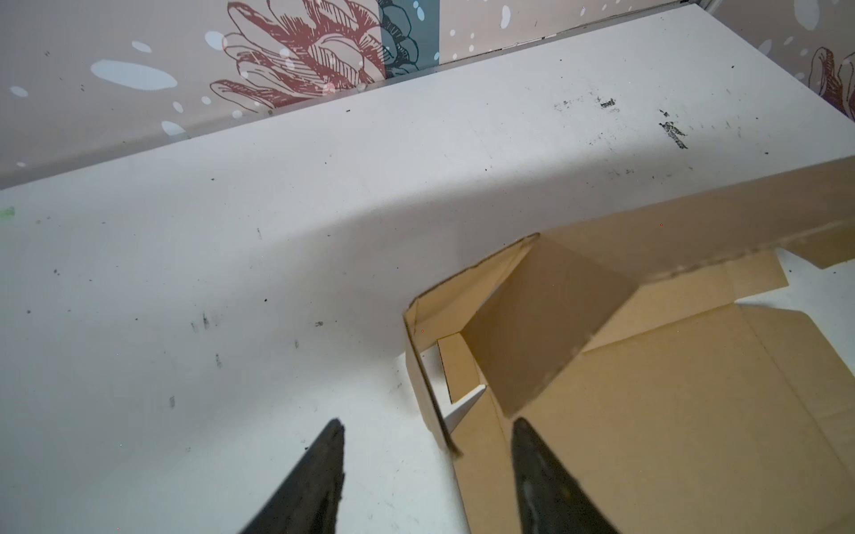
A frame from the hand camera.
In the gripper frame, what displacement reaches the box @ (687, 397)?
Right by 22.6 cm; down by 12.7 cm; forward by 11.9 cm.
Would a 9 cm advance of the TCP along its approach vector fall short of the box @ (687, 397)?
Yep.
